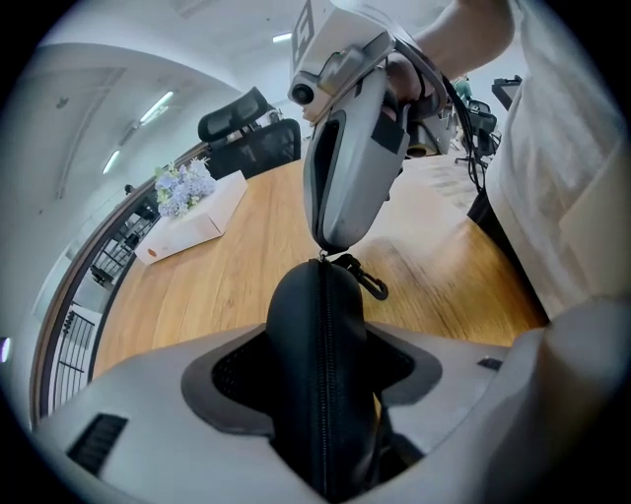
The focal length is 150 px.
Q: Judging by depth only, is the white box seen at (191, 228) nearer to the viewer than the small black clip seen at (374, 287)?
Options: No | Yes
A: No
Q: camera to the wooden tabletop seen at (227, 285) distance pls
Options: 5.1 cm | 2.7 cm | 18.8 cm | 9.8 cm
A: 18.8 cm
Q: So how far is the small black clip seen at (374, 287) from the spot at (433, 250)?
Options: 4.3 cm | 8.9 cm
A: 8.9 cm
Q: Checking: how far is the spot at (192, 227) from my camera right now?
Options: 13.5 cm | 24.9 cm | 7.3 cm
A: 24.9 cm
Q: The spot at (354, 212) is how far from the camera?
Options: 7.2 cm | 14.6 cm
A: 7.2 cm
Q: What's the z-distance of the spot at (433, 250) from the camera?
Options: 14.7 cm | 21.0 cm
A: 14.7 cm
Q: Of the spot at (277, 132) and the spot at (370, 207), which lies nearer to the camera?
Options: the spot at (370, 207) | the spot at (277, 132)
A: the spot at (370, 207)
Q: What's the depth to the spot at (175, 255)?
Options: 17.2 cm | 10.2 cm | 28.7 cm | 48.2 cm
A: 28.7 cm
